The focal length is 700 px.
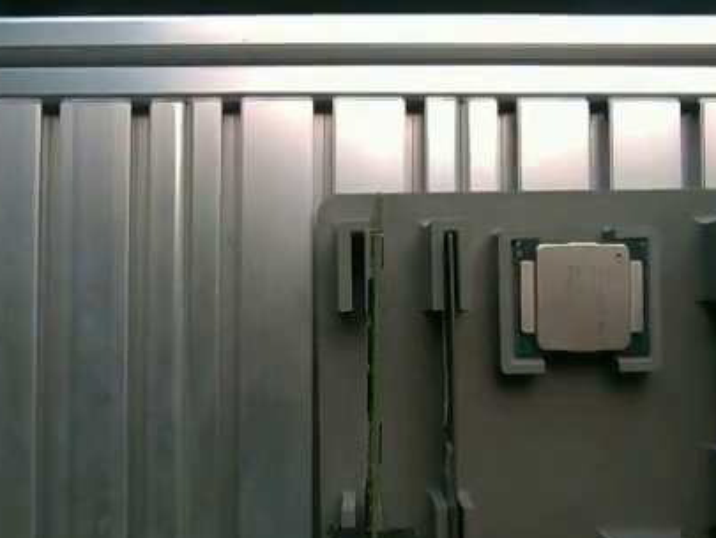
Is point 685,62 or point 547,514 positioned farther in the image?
point 685,62

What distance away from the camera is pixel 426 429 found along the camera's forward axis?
285 millimetres

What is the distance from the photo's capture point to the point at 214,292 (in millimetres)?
299

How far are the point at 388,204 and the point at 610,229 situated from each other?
0.303ft

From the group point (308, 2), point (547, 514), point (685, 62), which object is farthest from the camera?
point (308, 2)

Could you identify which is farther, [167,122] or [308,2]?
[308,2]

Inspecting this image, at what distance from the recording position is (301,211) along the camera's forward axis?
0.300 m

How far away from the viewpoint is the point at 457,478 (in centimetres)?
27.4

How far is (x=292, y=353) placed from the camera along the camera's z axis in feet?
0.966

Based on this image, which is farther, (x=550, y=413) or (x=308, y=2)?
(x=308, y=2)

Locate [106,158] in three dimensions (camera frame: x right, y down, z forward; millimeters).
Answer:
(-109, -48, 302)

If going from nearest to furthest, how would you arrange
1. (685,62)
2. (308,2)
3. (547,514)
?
(547,514) → (685,62) → (308,2)

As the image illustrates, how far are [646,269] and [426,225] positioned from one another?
89mm

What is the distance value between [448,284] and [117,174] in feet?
0.493

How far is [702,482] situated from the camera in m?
0.286

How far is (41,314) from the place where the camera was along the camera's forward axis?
296mm

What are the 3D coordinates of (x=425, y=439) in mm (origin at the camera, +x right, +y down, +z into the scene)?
(28, 70, 285)

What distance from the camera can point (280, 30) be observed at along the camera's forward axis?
30.5 cm

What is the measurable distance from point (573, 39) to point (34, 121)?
0.238m

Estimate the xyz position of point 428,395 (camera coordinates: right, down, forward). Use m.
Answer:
(0.029, 0.052, 0.286)

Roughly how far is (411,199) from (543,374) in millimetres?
91

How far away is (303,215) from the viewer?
0.985ft

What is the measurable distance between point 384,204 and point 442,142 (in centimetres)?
3.9
